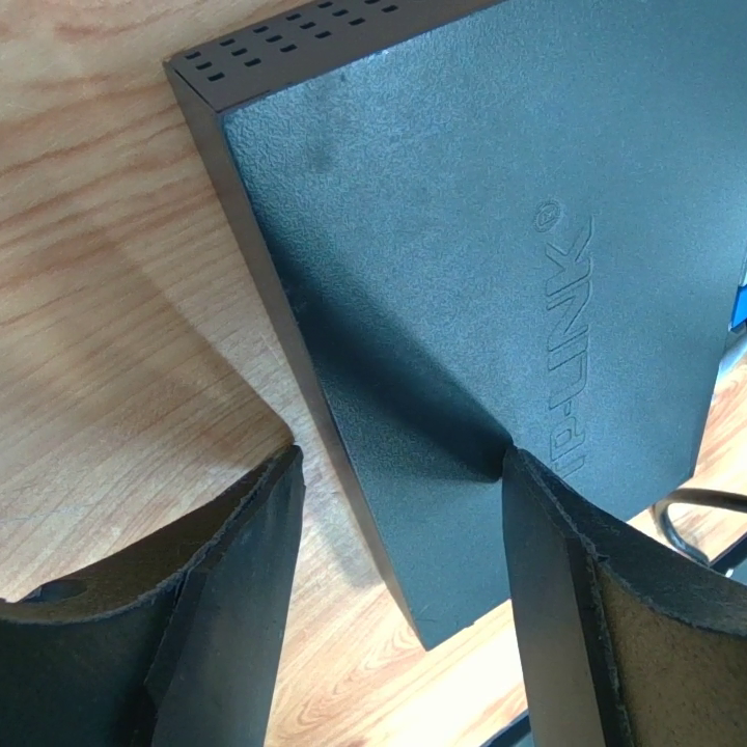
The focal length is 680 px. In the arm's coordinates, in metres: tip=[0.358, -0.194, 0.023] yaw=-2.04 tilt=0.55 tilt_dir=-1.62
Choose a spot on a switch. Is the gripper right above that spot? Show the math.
Switch: at (477, 234)
Where the gripper would land: (400, 465)
Error right in the picture ~ 0.007 m
Error up in the picture ~ 0.059 m
Picture right, in the arm's axes = (cos(yaw), sin(yaw)) = (cos(-2.04), sin(-2.04)) = (-0.452, -0.892)
Picture up, in the arm's axes = (-sin(yaw), cos(yaw)) = (0.892, -0.452)
Move = error right * picture right + error up * picture up = 0.007 * (-0.452, -0.892) + 0.059 * (0.892, -0.452) = (0.049, -0.033) m
New position = tip + move = (0.358, -0.194) + (0.049, -0.033) = (0.407, -0.227) m
Distance to move = sqrt(0.049**2 + (-0.033)**2) = 0.059 m
Lined up (within 0.02 m)? 0.059 >= 0.02, so no
